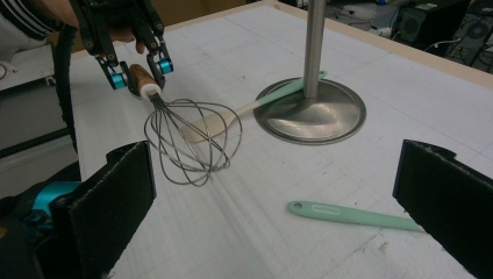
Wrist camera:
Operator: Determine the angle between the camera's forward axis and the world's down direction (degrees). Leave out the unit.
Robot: 46
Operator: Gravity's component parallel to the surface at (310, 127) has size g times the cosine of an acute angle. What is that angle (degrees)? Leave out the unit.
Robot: 84
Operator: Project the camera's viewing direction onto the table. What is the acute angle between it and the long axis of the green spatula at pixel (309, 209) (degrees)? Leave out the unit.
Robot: 72
